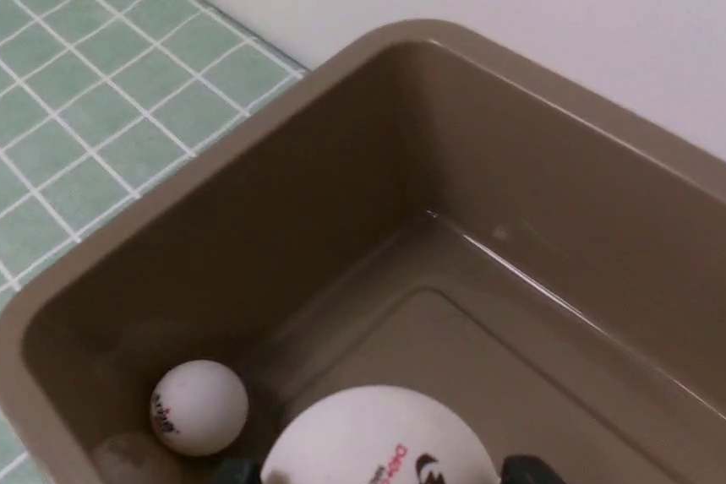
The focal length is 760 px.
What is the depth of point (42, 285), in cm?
29.0
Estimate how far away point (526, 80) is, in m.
0.312
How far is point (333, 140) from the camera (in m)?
0.340
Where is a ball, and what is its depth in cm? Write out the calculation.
Pixel: (198, 395)
Edge pixels: (150, 407), (248, 407)
Span in the image = 248 - 150 = 98 px
True span ≈ 4.1 cm
Distance = focal length × true span / span in the image = 760 × 4.1 / 98 = 31.8 cm
